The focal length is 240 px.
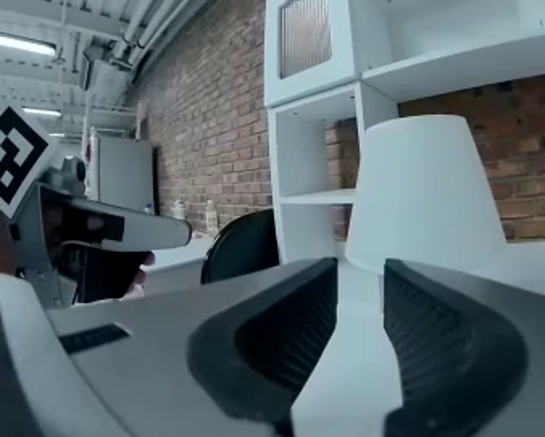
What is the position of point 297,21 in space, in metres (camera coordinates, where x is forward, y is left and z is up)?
(0.502, -0.028, 0.496)

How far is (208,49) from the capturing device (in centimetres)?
147.6

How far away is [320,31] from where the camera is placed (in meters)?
0.453

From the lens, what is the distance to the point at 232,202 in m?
1.387

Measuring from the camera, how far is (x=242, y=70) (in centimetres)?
119.5

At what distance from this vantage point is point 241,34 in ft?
3.894

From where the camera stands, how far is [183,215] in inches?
68.84

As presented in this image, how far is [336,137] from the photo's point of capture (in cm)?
82.3

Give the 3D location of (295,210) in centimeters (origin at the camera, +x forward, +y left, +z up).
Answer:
(68.9, -6.3, 2.1)

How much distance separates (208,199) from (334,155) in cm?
97.2

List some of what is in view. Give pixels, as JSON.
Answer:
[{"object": "lamp", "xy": [423, 192]}]

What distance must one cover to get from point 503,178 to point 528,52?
350mm

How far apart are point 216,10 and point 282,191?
160.9 centimetres

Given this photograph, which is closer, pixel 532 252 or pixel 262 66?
pixel 532 252

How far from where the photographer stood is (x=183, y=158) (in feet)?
6.089

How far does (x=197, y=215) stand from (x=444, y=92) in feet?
5.304

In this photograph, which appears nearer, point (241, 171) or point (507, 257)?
point (507, 257)
